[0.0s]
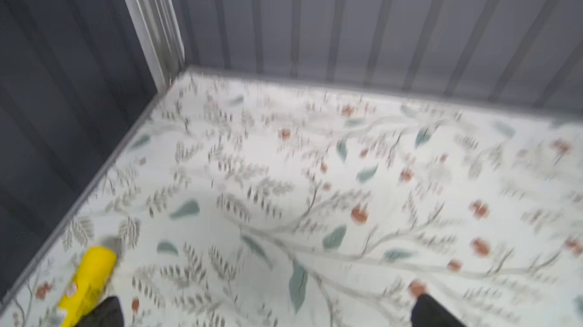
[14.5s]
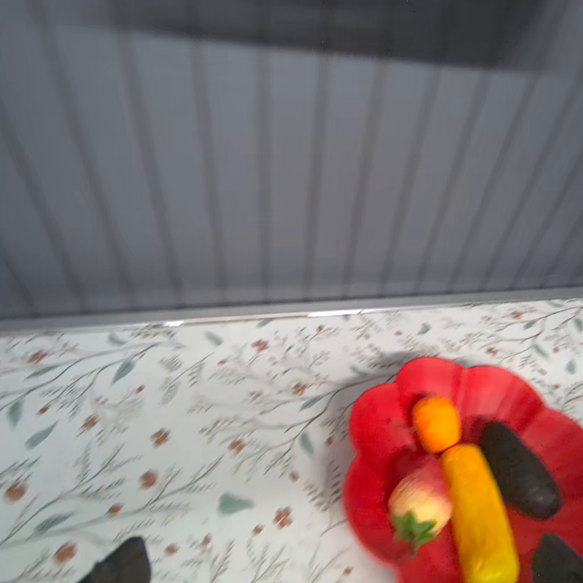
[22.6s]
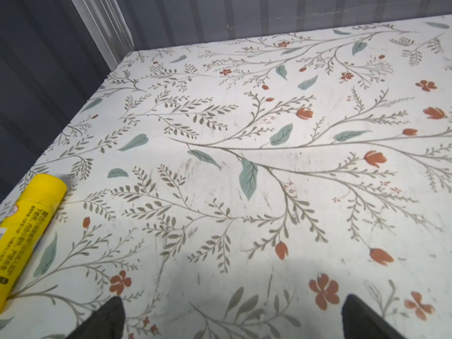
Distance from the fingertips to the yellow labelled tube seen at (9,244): 16.5 centimetres.
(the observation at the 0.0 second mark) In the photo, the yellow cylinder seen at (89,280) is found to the left of the gripper.
